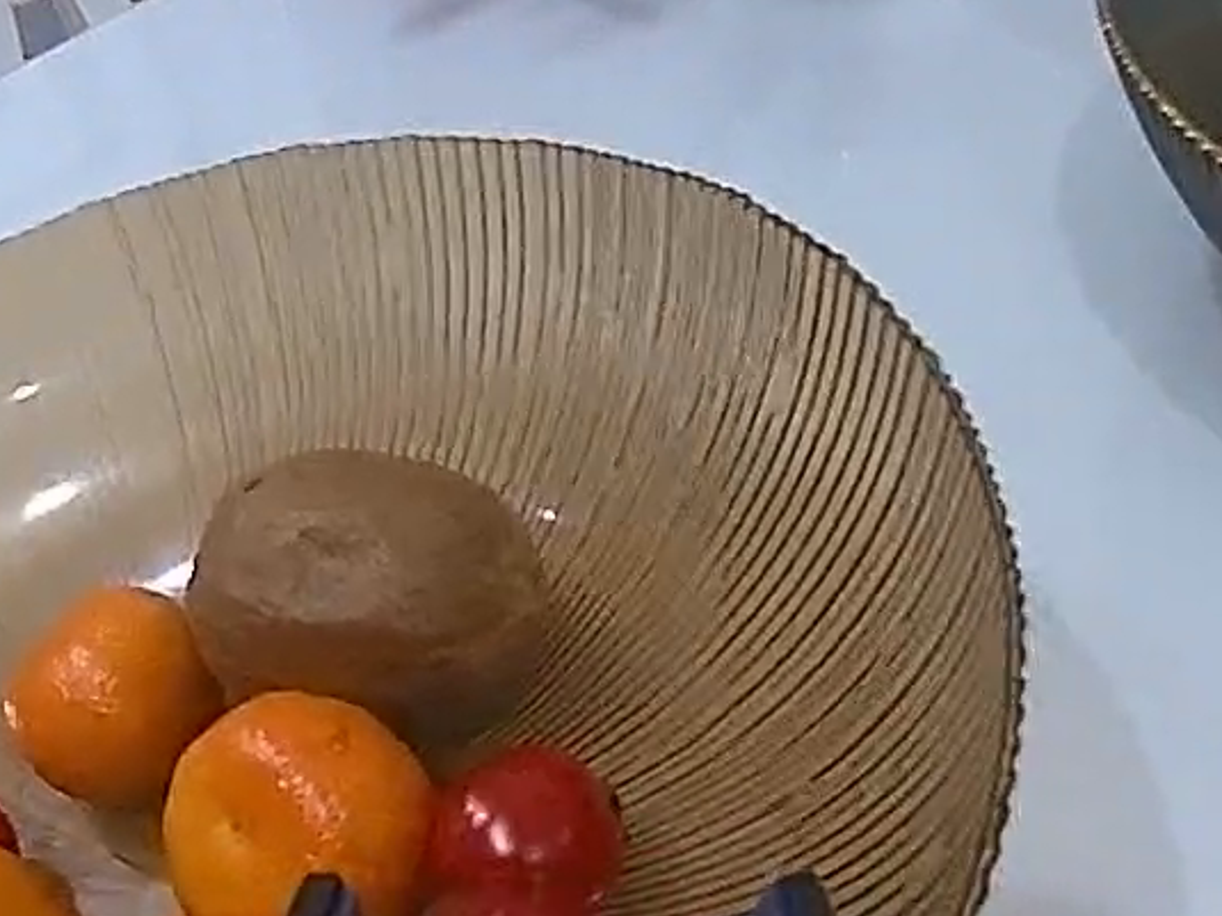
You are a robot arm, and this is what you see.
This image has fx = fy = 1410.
### To get the orange @ (108, 693) sliding toward the brown kiwi @ (375, 579), which side of it do I hit, left or right, camera view?
left

### Hooking the brown kiwi @ (375, 579) and towing it rightward across the picture would take it which way, toward the centre or away from the centre?
toward the centre

